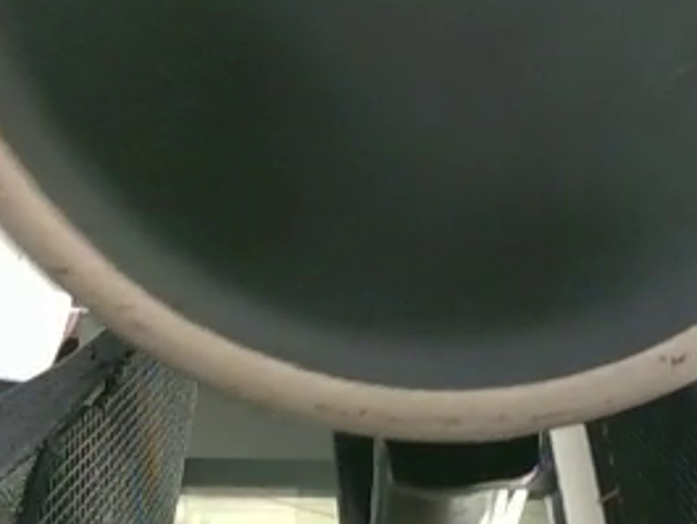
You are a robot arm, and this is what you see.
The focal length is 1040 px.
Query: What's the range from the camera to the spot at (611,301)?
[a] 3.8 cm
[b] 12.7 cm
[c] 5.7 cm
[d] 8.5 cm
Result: d
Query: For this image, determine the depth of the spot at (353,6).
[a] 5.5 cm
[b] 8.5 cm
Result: b
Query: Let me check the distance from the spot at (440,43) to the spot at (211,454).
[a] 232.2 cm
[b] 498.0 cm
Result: b
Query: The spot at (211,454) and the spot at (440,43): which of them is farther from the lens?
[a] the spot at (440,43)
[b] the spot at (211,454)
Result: b
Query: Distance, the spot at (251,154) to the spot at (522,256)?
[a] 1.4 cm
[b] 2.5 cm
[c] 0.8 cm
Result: b
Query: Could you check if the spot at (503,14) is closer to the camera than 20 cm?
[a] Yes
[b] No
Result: a
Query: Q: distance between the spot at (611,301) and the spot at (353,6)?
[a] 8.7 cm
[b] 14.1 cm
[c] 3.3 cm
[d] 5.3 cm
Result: c
